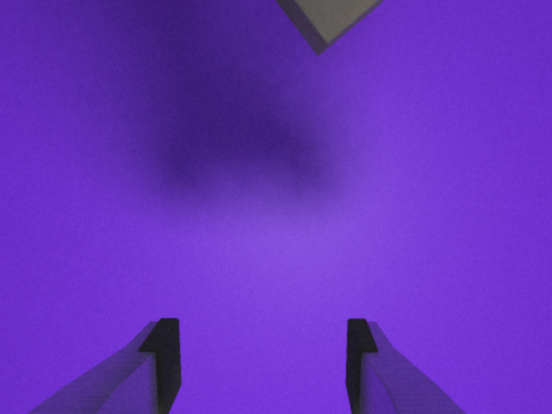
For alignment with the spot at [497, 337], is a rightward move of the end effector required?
Yes.
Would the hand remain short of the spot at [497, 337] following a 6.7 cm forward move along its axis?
Yes.
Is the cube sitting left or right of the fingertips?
Should be right.
